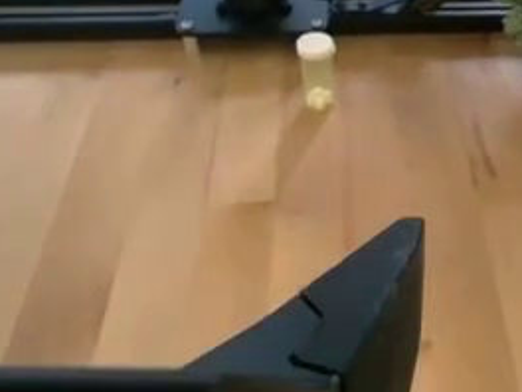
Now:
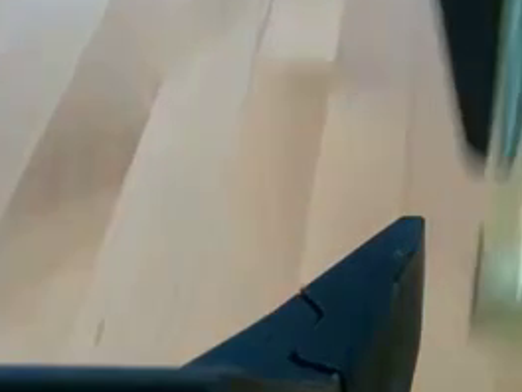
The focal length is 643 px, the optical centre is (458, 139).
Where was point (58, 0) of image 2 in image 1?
[24, 181]
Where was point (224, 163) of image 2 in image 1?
[186, 299]
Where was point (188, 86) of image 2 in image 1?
[148, 237]
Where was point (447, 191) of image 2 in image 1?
hidden
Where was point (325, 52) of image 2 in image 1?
[265, 187]
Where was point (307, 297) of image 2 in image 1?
on the gripper
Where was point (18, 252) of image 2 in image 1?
out of view
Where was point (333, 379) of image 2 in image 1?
on the gripper
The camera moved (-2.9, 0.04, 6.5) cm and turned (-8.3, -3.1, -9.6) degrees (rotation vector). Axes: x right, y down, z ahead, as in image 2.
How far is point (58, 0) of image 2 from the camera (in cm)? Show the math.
Same point in image 1: (24, 181)
Lens distortion: too large to triangulate
Depth: about 39.3 cm
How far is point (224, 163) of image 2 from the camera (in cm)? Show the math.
Same point in image 1: (186, 299)
Lens distortion: small
With the camera's turn undone = (186, 299) rotated by (8.3, 3.1, 9.6) degrees = (217, 159)
Parallax in x = 217 - 224 = -7 px, too small to triangulate
Depth: about 34.2 cm
